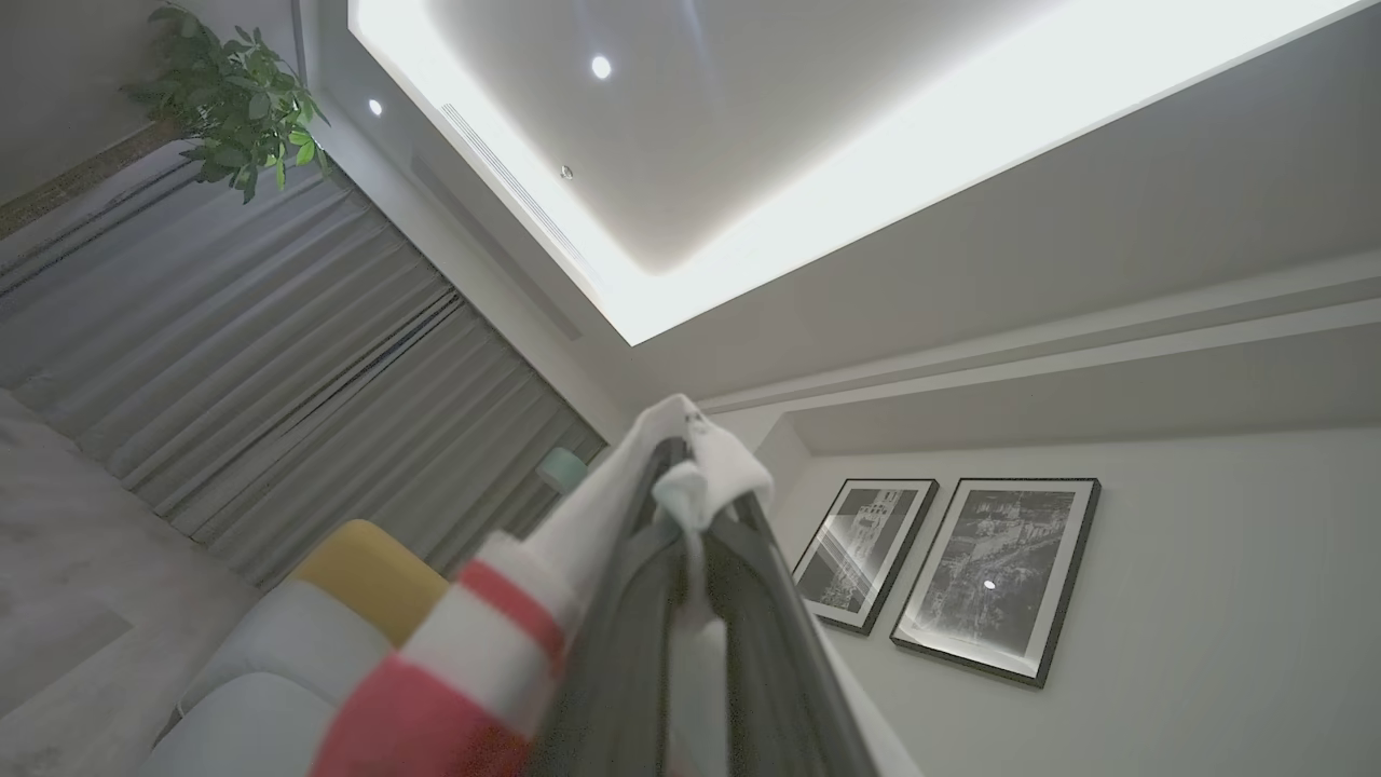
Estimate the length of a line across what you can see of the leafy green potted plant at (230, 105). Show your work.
Actual size ≈ 59.5 cm
Edges: (186, 141), (284, 61)
Apparent size = √((284 - 186)² + (141 - 61)²) = 127 px
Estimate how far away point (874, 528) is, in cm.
186.0
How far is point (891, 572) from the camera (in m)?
1.662
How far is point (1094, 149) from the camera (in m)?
1.264
